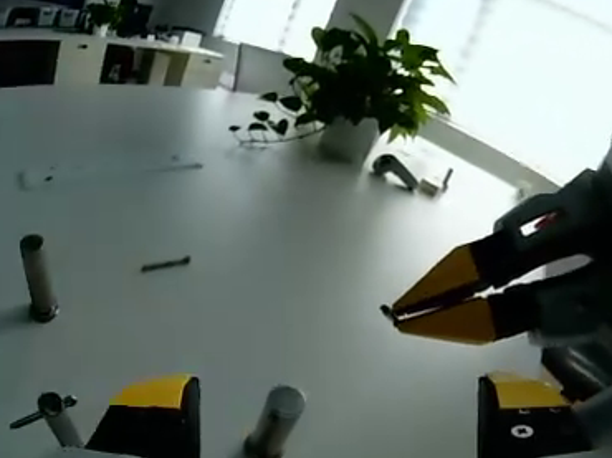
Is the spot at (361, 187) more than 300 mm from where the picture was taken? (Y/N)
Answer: Y
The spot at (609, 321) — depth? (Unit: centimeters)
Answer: 11.2 cm
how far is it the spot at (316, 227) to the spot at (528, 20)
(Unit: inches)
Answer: 95.8 in
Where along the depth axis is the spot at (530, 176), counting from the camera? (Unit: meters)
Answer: 1.952 m
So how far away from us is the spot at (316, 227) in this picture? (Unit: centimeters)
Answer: 49.3 cm
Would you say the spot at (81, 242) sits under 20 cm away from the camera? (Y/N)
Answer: N
